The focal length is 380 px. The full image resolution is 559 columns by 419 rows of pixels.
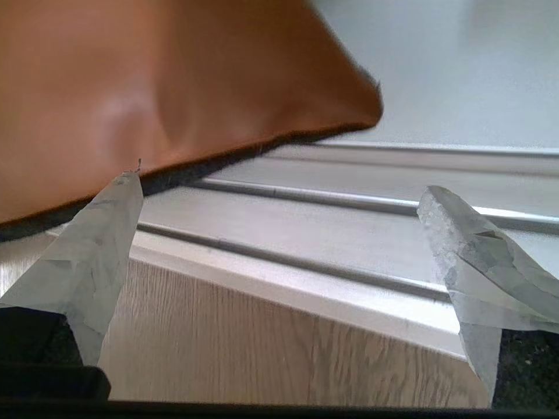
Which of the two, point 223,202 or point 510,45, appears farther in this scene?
point 223,202

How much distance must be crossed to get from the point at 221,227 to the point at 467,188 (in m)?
0.149

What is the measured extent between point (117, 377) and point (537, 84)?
0.478 m

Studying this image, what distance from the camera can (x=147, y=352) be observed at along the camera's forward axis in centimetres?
40.5

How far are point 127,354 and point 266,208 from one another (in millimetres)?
302

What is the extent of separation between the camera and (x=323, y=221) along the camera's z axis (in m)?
0.222

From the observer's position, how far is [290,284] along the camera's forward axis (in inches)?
9.35

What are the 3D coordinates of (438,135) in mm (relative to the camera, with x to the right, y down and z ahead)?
(79, -37, 195)

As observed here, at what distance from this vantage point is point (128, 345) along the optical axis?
1.374 ft

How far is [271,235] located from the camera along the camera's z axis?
9.41 inches

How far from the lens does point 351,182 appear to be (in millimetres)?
213

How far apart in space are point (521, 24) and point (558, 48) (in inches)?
0.71

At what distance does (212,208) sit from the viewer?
10.17 inches

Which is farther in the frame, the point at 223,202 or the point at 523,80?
the point at 223,202

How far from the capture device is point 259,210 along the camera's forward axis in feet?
0.791

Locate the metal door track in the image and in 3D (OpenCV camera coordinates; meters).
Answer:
(338, 198), at (0.033, -0.006, 0.217)

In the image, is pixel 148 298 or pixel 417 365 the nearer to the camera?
pixel 417 365

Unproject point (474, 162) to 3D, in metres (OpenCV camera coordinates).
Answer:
(0.093, -0.023, 0.187)
